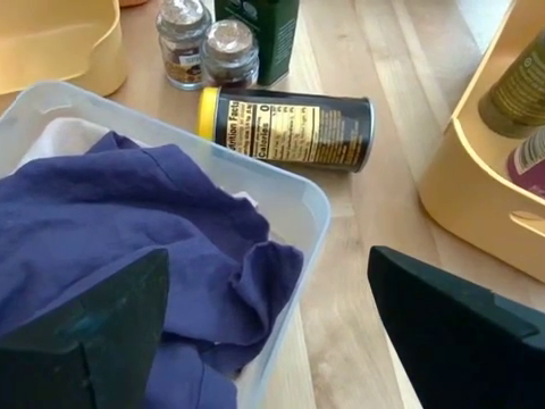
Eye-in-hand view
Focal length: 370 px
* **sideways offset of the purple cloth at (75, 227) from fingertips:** 8.3 cm to the left
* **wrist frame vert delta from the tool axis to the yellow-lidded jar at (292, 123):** 2.3 cm up
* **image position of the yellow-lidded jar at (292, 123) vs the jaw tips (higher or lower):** Higher
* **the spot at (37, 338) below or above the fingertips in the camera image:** Below
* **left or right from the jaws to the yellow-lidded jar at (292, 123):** Right
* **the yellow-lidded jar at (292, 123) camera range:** 22.7 cm
